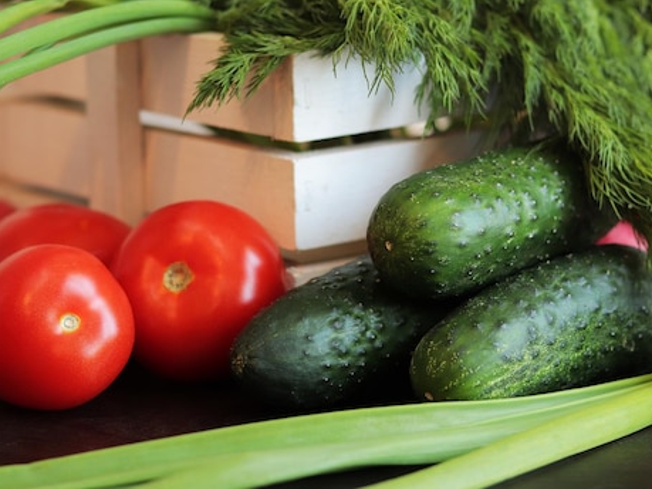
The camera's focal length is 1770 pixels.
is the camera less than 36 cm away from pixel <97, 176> No.
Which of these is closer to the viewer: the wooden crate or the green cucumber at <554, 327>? Going with the green cucumber.
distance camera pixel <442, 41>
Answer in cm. Looks like 68.4 cm.
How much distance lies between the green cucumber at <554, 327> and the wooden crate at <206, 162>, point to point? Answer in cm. Straight line: 18.0 cm.
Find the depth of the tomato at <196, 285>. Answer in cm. About 66.3 cm.
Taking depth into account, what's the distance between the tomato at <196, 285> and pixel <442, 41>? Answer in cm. It comes to 13.4 cm.
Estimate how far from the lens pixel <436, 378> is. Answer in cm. Its depth is about 61.1 cm.
